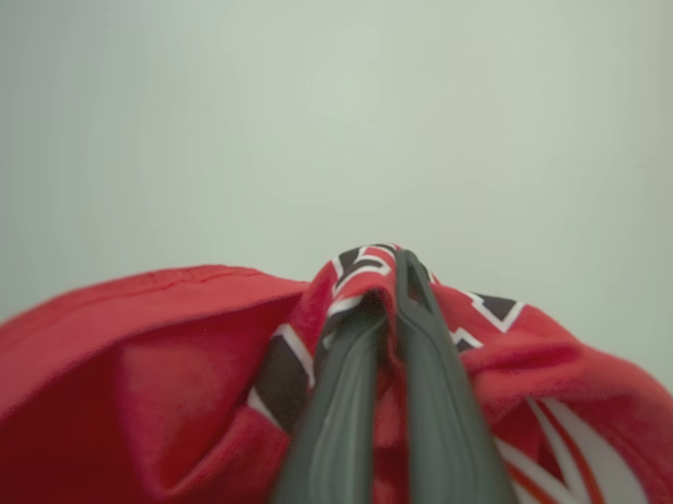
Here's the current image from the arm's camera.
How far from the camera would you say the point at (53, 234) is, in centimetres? 58.3 cm
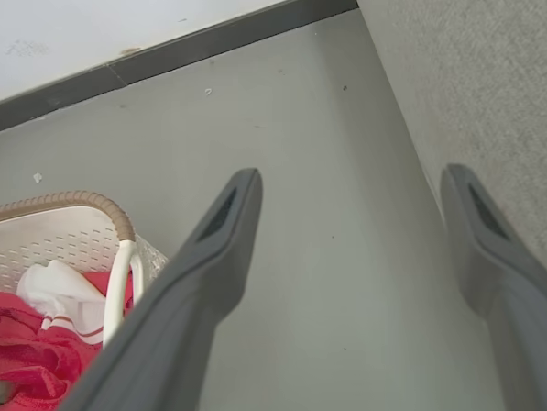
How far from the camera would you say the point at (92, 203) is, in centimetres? 36.1 cm
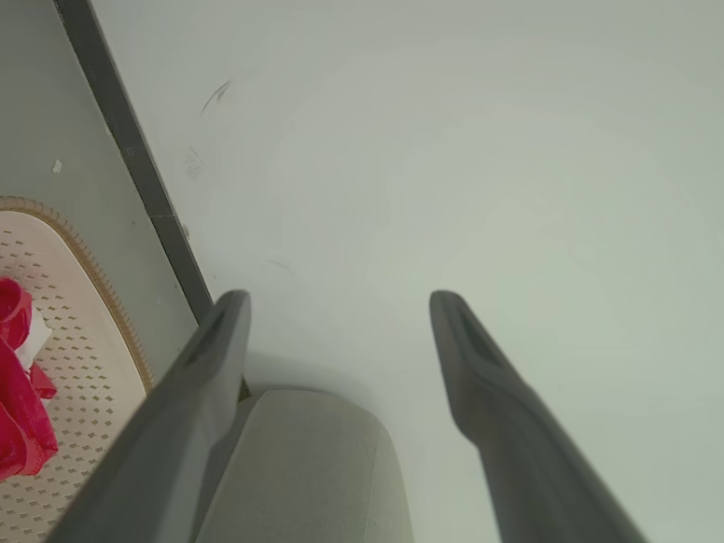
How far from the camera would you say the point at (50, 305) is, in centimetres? 41.0 cm
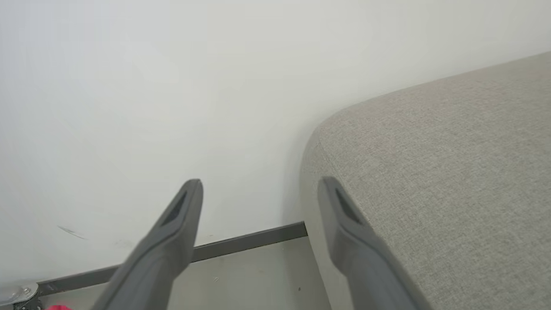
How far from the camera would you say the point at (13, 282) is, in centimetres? 60.5 cm
